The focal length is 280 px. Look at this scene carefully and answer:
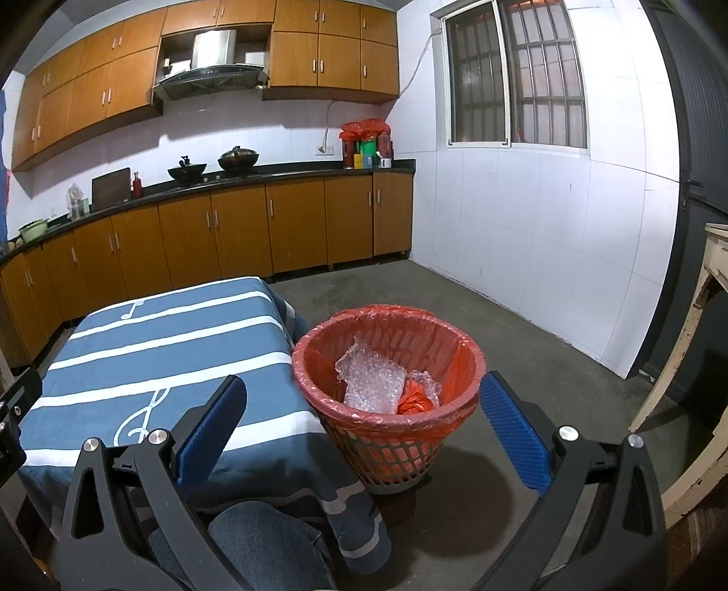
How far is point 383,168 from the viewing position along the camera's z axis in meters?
2.020

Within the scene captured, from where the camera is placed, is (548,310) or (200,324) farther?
(548,310)

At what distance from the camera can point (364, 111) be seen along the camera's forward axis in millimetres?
2243

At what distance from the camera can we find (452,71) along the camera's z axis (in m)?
1.536

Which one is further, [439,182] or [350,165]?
[350,165]

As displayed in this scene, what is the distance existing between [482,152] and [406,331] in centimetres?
148.0

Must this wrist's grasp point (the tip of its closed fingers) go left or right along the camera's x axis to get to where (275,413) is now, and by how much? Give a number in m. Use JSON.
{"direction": "left", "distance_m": 0.104}

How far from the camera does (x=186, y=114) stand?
1588 millimetres

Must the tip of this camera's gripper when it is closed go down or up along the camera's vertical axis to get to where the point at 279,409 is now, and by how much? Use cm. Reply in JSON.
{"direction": "down", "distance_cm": 9.8}

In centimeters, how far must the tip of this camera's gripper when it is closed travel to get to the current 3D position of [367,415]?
18.5

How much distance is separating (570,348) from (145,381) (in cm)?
162.3

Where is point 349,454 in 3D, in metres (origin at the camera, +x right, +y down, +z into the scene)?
(-0.022, 0.233, 0.364)

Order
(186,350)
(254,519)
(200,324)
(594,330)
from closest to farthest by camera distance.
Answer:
(254,519) < (186,350) < (200,324) < (594,330)

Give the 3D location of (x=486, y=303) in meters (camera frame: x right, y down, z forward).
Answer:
(0.764, 0.054, 1.638)

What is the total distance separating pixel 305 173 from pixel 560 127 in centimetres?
167.3

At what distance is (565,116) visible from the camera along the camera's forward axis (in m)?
1.033

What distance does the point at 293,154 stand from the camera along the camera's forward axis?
214.6 centimetres

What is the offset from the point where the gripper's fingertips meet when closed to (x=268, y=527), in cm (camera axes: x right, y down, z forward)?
(-10.1, 20.7, 7.7)

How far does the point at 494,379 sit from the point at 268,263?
194.3 centimetres

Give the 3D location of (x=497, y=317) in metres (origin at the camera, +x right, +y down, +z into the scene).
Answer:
(0.760, 0.127, 1.471)

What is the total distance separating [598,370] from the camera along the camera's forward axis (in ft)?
3.115

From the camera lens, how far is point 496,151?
1360mm

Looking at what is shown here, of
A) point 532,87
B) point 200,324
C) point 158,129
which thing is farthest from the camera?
point 158,129

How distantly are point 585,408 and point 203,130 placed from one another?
2962 millimetres

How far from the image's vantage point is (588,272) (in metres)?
1.023

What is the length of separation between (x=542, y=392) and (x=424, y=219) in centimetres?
158.1

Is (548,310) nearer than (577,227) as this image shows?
No
